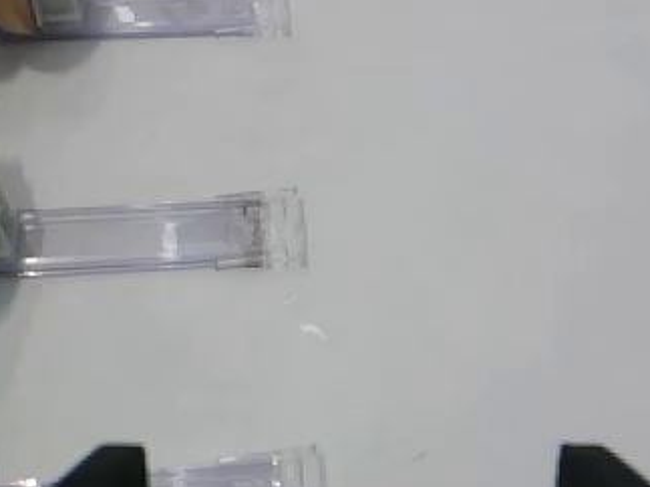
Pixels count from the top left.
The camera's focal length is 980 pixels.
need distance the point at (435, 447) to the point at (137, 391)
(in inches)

4.4 in.

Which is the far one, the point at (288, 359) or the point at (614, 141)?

The point at (614, 141).

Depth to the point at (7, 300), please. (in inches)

15.5 in.

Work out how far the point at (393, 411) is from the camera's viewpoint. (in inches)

14.2 in.

